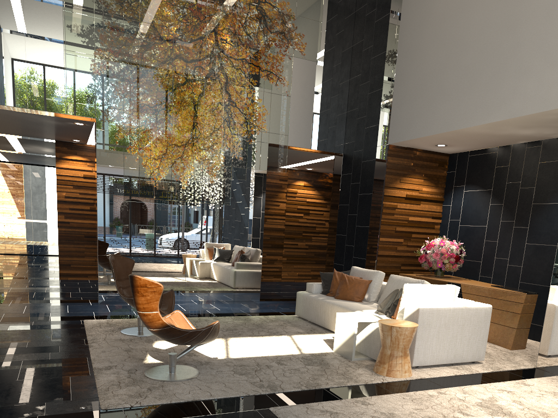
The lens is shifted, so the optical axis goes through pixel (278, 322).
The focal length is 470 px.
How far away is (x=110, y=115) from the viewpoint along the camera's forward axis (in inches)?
247

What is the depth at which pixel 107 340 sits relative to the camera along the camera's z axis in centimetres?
529

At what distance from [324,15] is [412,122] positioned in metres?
2.81

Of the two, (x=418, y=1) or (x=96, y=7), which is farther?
(x=418, y=1)

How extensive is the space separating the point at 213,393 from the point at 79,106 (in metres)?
5.40

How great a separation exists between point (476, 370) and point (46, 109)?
22.1 ft

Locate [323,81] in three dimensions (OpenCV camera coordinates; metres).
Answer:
(0.80, -4.28, 8.37)

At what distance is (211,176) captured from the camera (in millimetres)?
7000

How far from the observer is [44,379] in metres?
3.97

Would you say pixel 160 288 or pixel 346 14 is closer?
pixel 160 288

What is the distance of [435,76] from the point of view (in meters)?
6.61

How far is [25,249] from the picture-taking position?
15.0 metres

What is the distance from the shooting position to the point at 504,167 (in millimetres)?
7132

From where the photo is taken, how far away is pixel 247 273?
8.53m

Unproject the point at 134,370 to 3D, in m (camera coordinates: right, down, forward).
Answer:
(-1.32, 0.45, 4.31)

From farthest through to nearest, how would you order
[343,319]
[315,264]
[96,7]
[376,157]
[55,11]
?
[315,264] > [376,157] > [55,11] > [96,7] > [343,319]

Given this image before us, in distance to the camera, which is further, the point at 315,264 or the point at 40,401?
the point at 315,264

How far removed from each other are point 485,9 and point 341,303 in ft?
13.3

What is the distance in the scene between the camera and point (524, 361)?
5524 millimetres

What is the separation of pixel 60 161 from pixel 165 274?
385 cm

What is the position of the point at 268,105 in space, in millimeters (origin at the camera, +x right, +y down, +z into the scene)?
(-153, -3281, 7132)

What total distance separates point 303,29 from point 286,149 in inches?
68.8

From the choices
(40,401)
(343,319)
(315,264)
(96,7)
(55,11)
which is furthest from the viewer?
(315,264)
